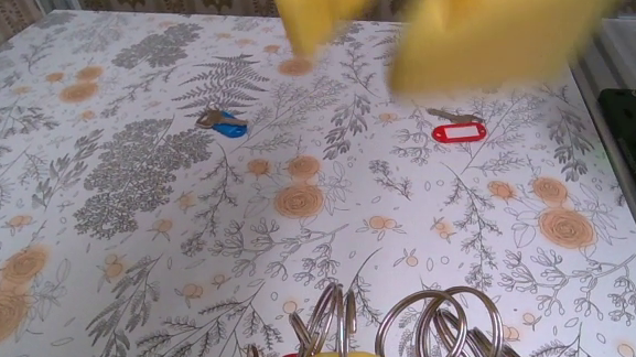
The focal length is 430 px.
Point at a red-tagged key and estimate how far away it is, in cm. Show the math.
Position in the image: (469, 132)
Endpoints: (432, 135), (485, 131)
Size in pixels = √((485 - 432)² + (135 - 131)²) = 53 px
Actual size ≈ 4.9 cm
Distance from the camera = focal length · actual size / size in pixels = 430 · 4.9 / 53 = 39.8 cm
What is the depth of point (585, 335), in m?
0.257
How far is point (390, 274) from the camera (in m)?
0.292
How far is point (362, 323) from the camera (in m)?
0.268
